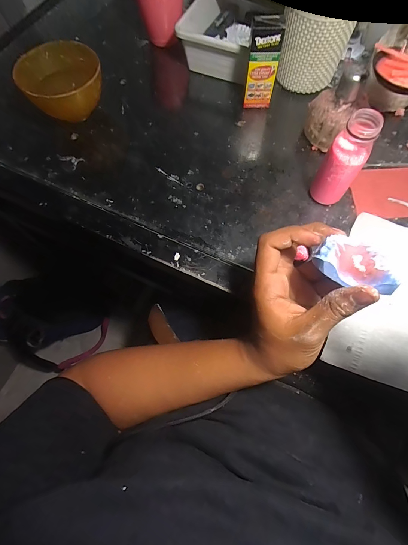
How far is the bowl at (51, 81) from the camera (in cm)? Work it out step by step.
Opposite edges: (12, 78), (101, 78)
Actual size ≈ 12.8 cm
Size in pixels = 101 − 12 = 89 px
Focal length ≈ 270 px
Depth = focal length × actual size ÷ size in pixels = 270 × 12.8 ÷ 89 = 38.8 cm
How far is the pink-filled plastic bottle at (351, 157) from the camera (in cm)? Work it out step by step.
Opposite edges: (372, 108), (321, 204)
Actual size ≈ 12.0 cm
Size in pixels = √((372 − 321)² + (204 − 108)²) = 109 px
Depth = focal length × actual size ÷ size in pixels = 270 × 12.0 ÷ 109 = 29.7 cm
